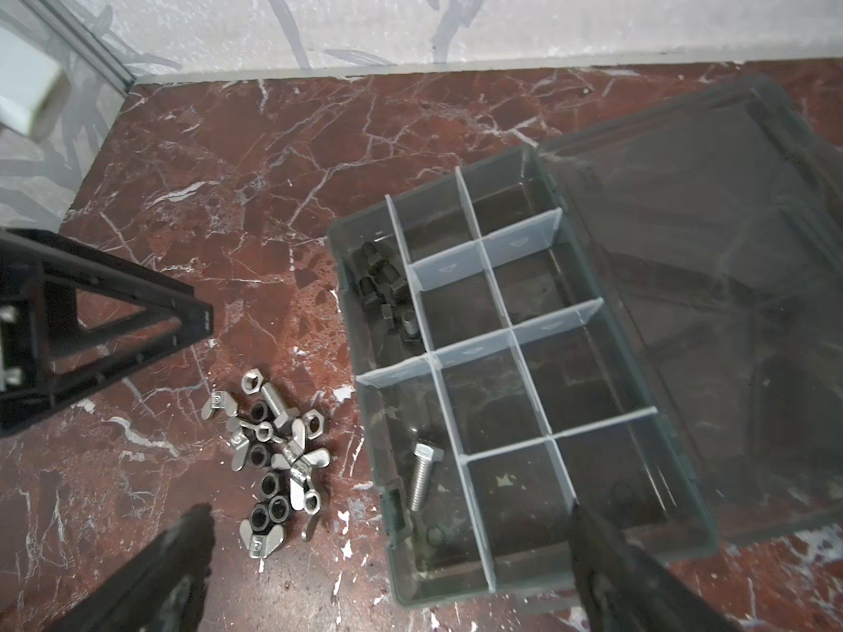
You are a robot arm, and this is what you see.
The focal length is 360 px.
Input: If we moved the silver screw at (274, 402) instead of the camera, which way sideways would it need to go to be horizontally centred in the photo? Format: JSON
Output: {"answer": "right"}
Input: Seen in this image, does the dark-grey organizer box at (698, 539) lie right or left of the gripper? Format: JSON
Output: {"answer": "right"}
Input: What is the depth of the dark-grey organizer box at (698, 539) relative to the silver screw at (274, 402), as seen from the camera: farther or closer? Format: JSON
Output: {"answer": "closer"}
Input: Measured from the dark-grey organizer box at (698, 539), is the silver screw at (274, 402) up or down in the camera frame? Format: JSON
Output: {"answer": "up"}
